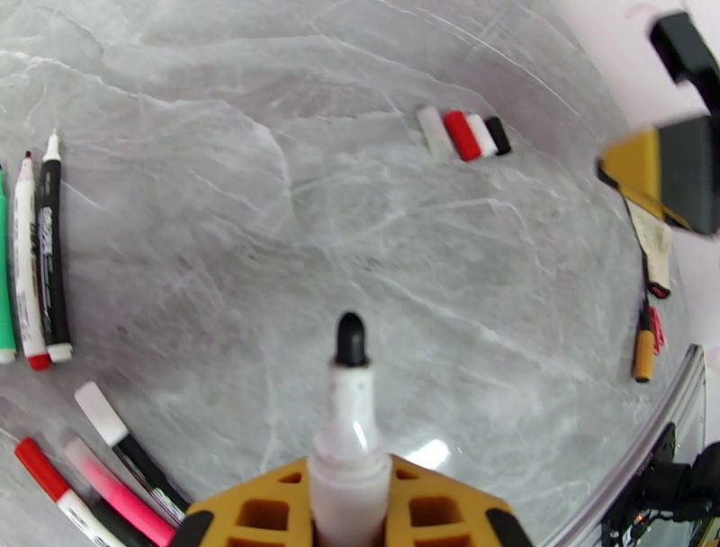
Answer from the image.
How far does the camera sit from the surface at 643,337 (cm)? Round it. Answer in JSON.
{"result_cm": 31}

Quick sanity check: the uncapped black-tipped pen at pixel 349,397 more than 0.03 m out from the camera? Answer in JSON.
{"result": true}

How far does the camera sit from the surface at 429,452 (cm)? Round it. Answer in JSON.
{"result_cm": 21}

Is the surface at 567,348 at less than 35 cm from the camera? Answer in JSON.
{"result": true}

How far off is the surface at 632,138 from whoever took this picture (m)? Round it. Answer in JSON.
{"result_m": 0.13}

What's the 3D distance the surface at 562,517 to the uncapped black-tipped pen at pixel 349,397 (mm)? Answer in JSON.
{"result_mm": 322}

